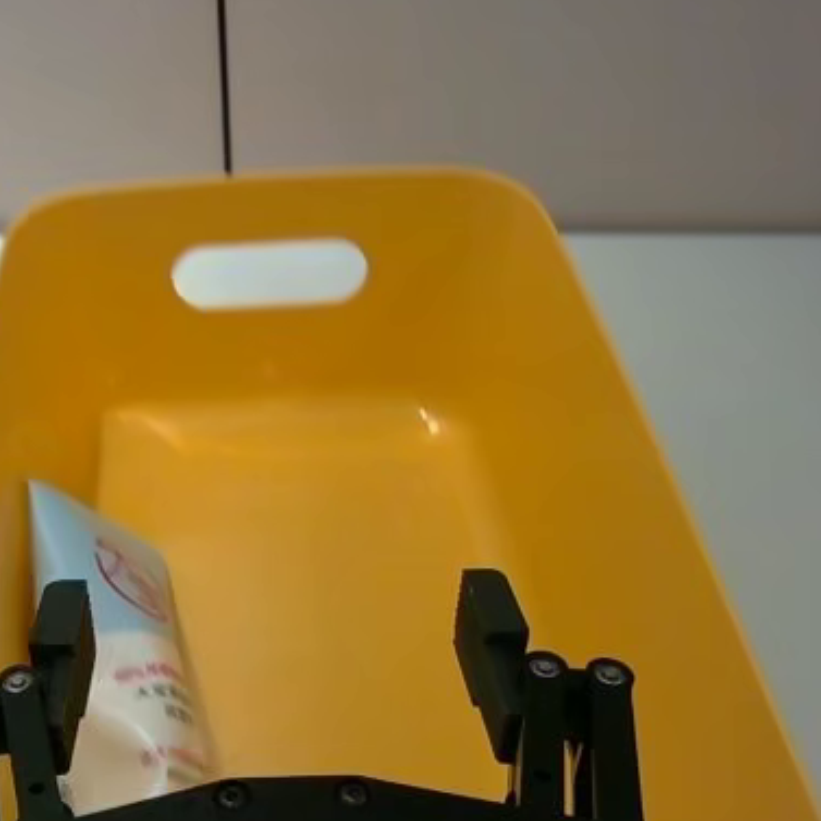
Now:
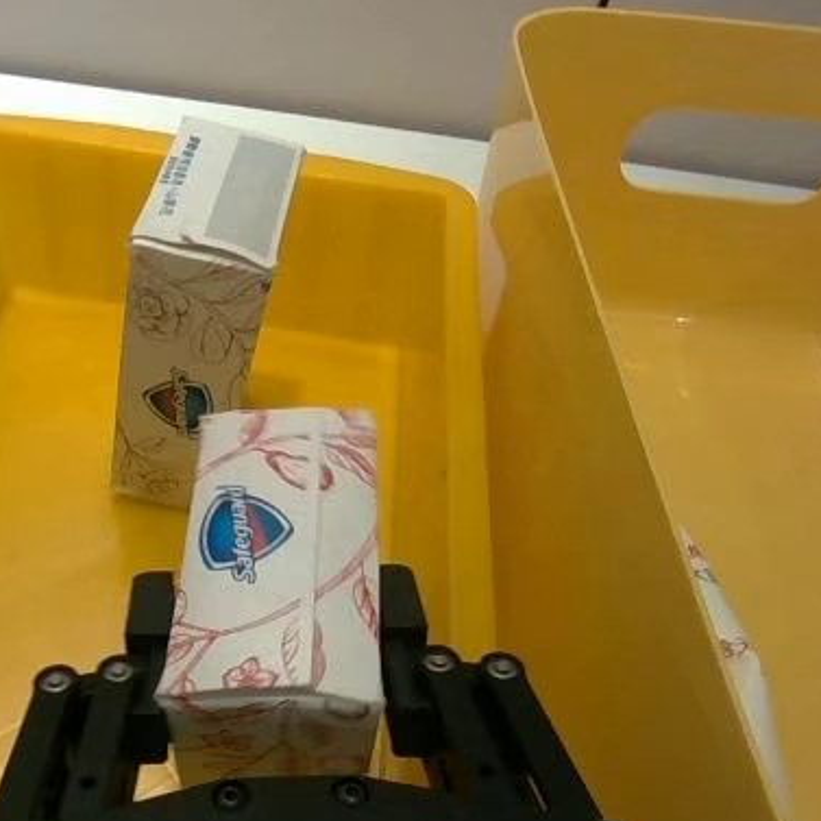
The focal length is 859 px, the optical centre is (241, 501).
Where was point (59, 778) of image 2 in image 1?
on the gripper
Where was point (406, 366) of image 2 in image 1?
hidden
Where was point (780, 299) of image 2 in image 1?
[370, 374]
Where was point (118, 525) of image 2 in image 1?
out of view
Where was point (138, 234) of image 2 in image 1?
out of view
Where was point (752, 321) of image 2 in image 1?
[354, 395]
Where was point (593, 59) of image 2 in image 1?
[100, 233]
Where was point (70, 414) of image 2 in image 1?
out of view
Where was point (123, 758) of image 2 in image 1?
on the gripper
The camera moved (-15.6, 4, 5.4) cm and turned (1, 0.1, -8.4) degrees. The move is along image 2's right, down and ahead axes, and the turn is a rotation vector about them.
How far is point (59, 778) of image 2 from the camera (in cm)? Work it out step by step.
In image 1: it moves with the camera, so can't triangulate
Estimated depth ≈ 13.4 cm
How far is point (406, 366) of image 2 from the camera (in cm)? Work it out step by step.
In image 1: hidden, so can't triangulate
Estimated depth ≈ 32.6 cm
